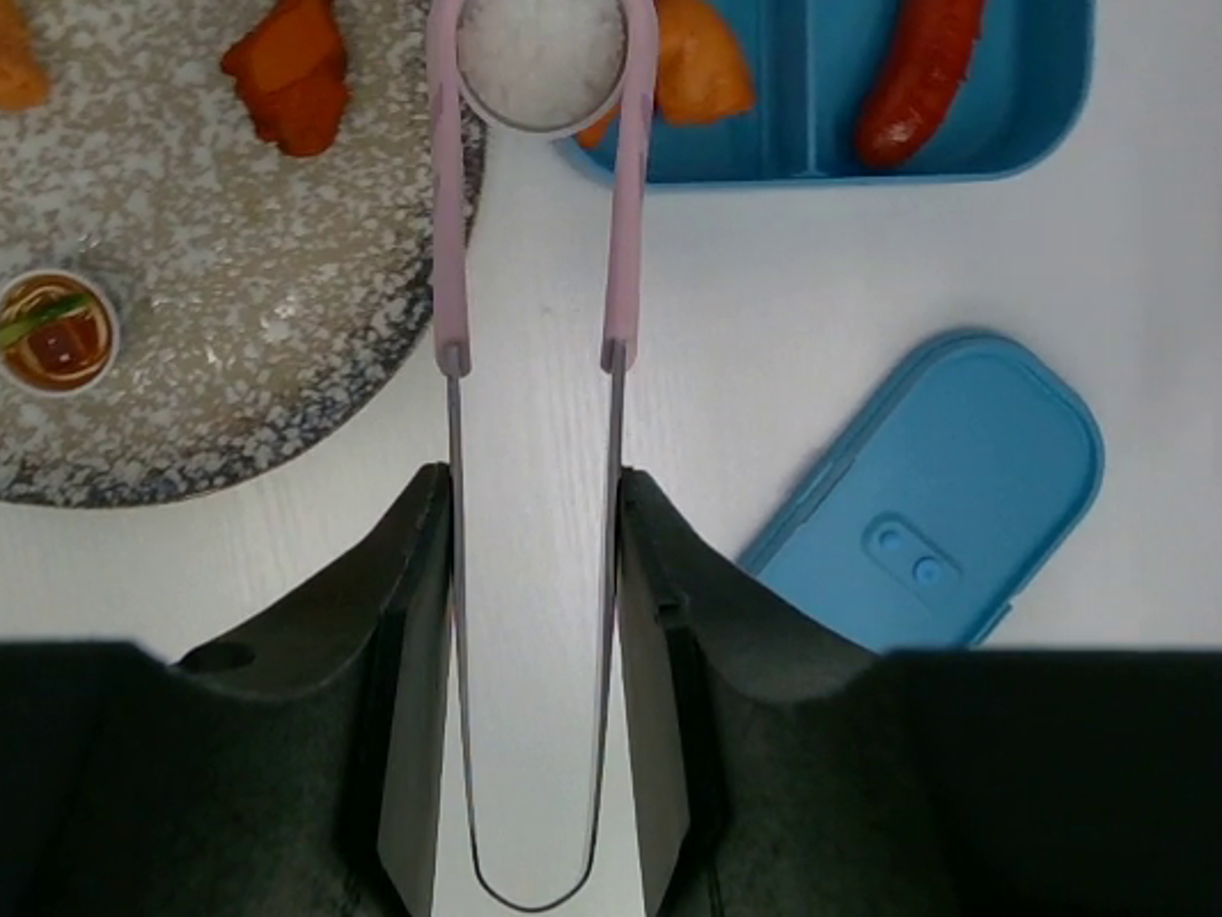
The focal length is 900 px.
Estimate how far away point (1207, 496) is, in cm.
37.6
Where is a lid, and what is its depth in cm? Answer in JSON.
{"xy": [936, 505], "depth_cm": 35.6}
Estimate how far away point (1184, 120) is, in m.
0.352
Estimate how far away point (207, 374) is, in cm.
32.0
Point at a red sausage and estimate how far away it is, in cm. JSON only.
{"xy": [943, 10], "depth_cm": 30.7}
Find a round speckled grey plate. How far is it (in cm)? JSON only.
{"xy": [264, 273], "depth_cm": 31.7}
